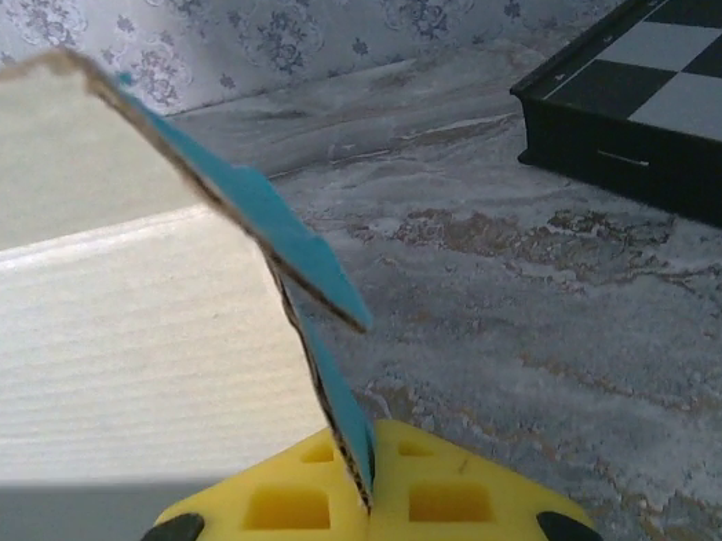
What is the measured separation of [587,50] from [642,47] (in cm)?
2.5

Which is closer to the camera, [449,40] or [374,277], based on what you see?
[374,277]

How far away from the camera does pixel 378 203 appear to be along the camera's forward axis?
291 millimetres

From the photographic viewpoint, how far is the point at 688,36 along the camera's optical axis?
242mm

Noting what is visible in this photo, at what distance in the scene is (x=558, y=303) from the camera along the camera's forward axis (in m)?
0.211

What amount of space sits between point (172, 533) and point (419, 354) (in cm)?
15.9

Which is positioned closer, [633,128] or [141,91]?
[633,128]

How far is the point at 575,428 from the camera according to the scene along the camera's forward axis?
0.176 m

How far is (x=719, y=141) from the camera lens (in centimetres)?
19.0

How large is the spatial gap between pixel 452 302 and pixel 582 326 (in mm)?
52

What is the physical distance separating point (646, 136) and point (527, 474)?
0.454 ft

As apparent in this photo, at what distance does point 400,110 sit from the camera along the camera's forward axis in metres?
0.354

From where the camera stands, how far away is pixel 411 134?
331 millimetres

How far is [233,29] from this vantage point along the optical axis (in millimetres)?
412

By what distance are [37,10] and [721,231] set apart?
48.5 cm

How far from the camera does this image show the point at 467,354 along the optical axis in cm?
20.8

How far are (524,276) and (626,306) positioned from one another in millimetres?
41

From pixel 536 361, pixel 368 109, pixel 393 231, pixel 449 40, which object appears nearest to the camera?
pixel 536 361

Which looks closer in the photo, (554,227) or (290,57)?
(554,227)

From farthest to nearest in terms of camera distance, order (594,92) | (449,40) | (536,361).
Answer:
(449,40) → (594,92) → (536,361)

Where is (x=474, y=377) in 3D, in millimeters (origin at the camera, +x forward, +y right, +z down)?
(200, 42, 40)

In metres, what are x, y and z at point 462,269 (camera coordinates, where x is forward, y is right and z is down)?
(0.240, 0.045, -0.001)

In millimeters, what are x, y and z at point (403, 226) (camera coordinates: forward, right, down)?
(272, 21, -22)
